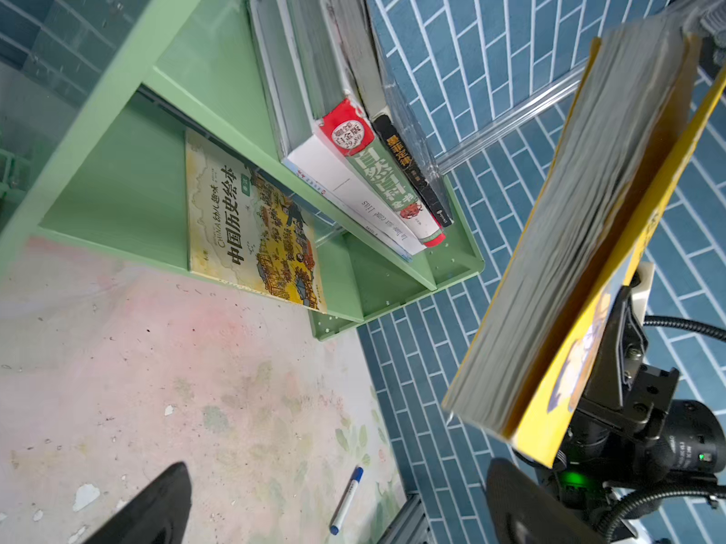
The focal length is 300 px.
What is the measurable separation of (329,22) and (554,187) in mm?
188

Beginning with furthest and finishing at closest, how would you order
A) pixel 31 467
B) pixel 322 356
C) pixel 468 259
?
pixel 322 356
pixel 468 259
pixel 31 467

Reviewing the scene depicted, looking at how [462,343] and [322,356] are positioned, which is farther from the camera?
[462,343]

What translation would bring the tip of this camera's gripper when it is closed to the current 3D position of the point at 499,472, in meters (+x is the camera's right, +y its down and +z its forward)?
(0.049, -0.003, 0.001)

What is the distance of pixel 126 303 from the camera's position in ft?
1.130

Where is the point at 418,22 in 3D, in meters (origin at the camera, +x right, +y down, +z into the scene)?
(0.083, -0.364, 0.523)

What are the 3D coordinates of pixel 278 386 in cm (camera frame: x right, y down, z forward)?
(-14.6, 18.7, 50.2)

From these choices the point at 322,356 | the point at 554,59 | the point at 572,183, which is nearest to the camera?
the point at 572,183

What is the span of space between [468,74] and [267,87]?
553 mm

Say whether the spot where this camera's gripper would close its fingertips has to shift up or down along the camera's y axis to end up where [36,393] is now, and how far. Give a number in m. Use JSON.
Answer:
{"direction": "down", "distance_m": 0.044}

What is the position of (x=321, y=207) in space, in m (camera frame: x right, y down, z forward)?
(-0.038, -0.051, 0.274)

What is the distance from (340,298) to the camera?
0.553 m

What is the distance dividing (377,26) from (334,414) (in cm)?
63.8

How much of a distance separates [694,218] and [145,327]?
93.5cm

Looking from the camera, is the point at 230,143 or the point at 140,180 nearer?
the point at 230,143

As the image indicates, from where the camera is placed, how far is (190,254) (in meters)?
0.296

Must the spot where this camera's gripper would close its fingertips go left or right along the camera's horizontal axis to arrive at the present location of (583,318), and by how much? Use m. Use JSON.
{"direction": "right", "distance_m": 0.098}

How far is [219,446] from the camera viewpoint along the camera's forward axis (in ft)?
1.215

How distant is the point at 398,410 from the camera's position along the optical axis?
2.727 feet

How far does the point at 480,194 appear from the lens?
2.698ft

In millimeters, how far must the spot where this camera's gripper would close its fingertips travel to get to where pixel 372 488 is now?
646

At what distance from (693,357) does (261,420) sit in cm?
77.2

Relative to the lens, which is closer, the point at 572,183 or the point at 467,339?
the point at 572,183

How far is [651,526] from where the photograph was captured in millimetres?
580

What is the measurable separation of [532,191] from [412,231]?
1.694ft

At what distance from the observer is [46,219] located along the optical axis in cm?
20.5

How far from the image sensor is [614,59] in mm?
166
